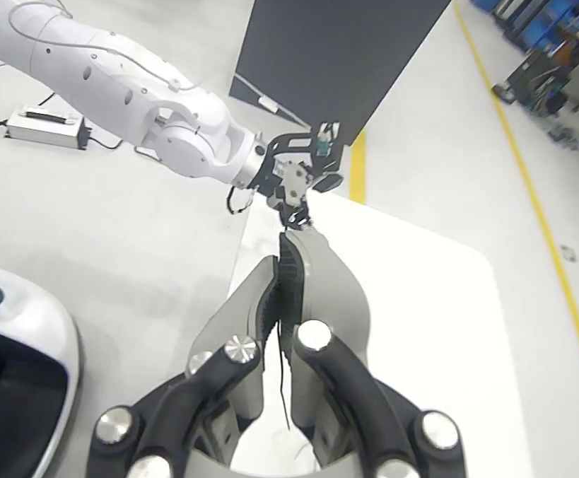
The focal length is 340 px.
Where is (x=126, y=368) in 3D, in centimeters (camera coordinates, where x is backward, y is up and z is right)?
(-99.2, -39.8, -49.1)

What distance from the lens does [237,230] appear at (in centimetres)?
145.2

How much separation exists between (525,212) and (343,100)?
1.73 m

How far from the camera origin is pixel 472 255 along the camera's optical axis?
82.9 cm

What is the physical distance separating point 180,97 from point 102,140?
1218mm

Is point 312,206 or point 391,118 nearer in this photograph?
point 312,206

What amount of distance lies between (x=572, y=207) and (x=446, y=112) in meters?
1.29

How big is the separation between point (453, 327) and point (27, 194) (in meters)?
1.38

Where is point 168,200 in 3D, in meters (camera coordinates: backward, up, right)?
(-1.382, 0.162, -0.479)

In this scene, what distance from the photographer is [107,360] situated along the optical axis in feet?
3.21

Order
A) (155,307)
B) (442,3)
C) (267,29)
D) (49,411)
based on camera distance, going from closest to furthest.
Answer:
(49,411)
(155,307)
(442,3)
(267,29)

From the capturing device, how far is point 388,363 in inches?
22.94

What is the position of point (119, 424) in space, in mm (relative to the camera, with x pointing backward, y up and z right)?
(-68, -40, -36)

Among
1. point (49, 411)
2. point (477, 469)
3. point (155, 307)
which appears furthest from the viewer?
point (155, 307)

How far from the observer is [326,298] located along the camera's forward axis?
0.339 ft

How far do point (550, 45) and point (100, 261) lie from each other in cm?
494.3

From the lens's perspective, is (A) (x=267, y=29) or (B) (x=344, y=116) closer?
(A) (x=267, y=29)

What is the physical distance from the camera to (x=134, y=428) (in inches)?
2.67

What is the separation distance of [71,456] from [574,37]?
5284mm

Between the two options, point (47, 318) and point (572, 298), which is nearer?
point (47, 318)

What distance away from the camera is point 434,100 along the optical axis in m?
2.94

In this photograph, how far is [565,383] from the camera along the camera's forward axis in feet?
5.70

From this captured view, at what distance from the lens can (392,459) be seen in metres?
0.06
